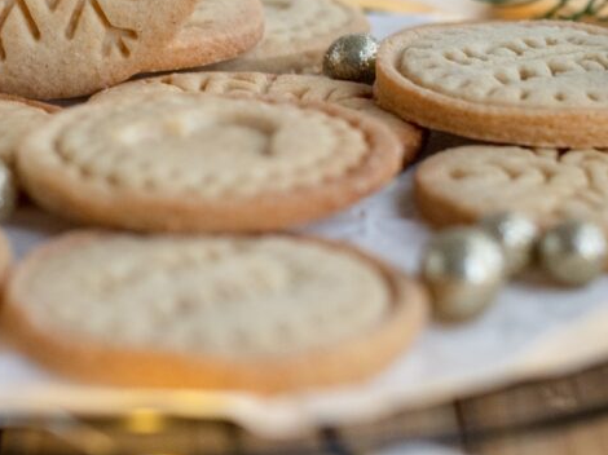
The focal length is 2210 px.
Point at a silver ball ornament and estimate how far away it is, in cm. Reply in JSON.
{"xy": [462, 272], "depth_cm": 36.5}
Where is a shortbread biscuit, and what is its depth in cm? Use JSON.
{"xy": [211, 310], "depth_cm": 35.5}
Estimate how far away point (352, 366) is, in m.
0.35
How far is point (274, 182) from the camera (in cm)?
39.0
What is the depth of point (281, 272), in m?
0.37
